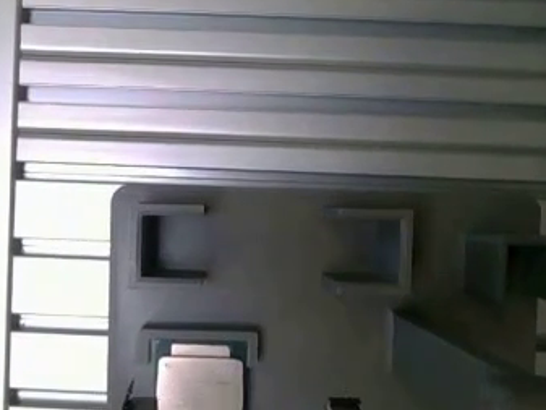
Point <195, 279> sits 28.6 cm from the camera.
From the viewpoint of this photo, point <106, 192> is 32.3 cm away.
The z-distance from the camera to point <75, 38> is 32.1 cm.
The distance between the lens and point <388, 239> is 31.0 cm.
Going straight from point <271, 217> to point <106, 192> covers 8.6 cm.
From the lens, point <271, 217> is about 32.6 cm away.
